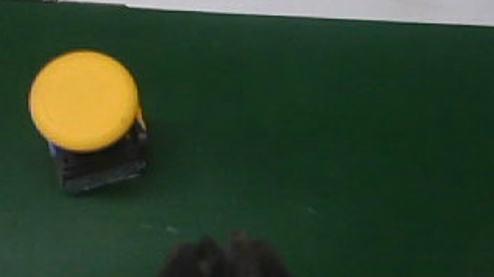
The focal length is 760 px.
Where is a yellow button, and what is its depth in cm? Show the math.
Pixel: (84, 94)
Endpoints: (30, 101), (137, 101)
Apparent size = 137 - 30 = 107 px
Actual size ≈ 4.0 cm
Distance = focal length · actual size / apparent size = 760 · 4.0 / 107 = 28.4 cm
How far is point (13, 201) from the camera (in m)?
0.33
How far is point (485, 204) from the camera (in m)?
0.34
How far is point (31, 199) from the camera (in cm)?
33.1
